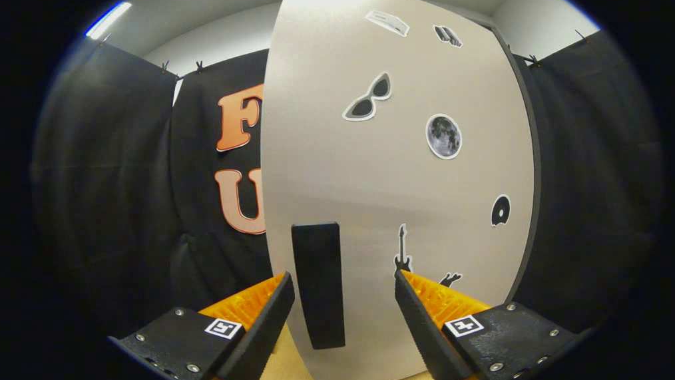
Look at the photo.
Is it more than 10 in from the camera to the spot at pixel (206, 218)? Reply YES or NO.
YES

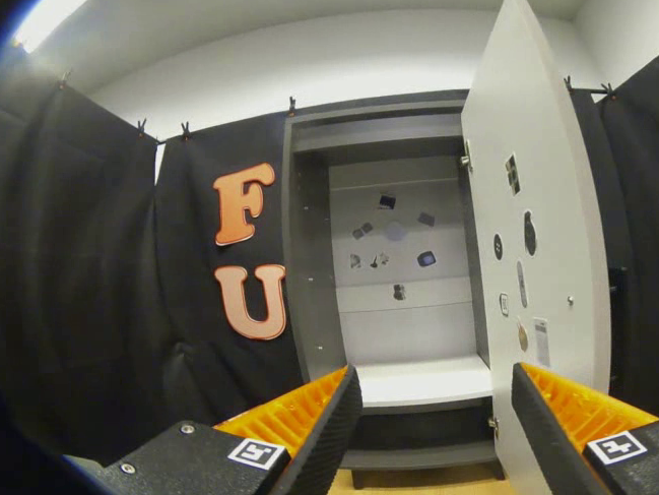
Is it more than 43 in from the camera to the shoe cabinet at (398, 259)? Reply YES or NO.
NO

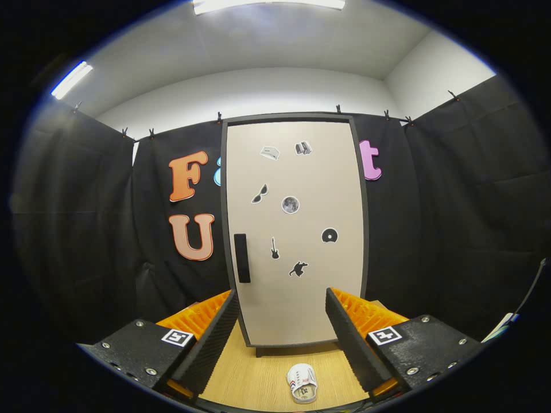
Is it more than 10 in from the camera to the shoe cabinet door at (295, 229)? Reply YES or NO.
YES

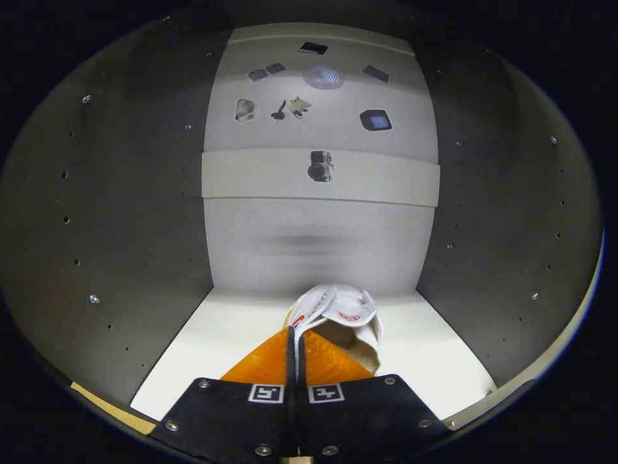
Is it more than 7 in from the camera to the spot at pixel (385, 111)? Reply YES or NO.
YES

